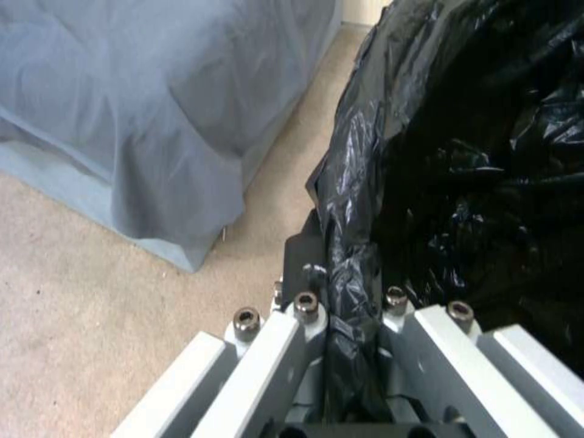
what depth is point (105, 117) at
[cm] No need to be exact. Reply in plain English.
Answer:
Depth: 33 cm.
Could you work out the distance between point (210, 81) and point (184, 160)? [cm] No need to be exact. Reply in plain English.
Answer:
roughly 9 cm
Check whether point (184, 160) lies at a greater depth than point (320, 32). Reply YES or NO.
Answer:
NO.
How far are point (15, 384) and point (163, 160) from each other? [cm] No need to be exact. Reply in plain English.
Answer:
About 42 cm apart.
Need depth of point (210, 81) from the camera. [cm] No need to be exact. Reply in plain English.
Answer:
39 cm, roughly.
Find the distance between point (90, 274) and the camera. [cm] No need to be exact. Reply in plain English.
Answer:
Roughly 58 cm from the viewpoint.
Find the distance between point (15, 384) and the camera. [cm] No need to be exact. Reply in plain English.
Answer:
49 cm or so.
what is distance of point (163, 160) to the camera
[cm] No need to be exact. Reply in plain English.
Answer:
Close to 36 cm.
